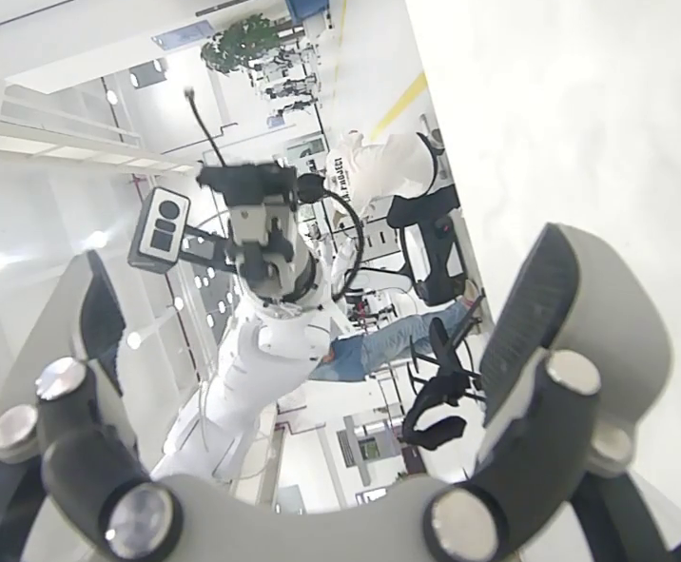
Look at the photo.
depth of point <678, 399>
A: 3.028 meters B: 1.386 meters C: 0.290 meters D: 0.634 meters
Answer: C
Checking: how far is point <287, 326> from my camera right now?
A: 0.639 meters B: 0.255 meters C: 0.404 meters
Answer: C
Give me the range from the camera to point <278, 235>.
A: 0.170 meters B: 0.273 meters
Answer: B
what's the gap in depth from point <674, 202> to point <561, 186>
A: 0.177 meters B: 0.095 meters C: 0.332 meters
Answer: B
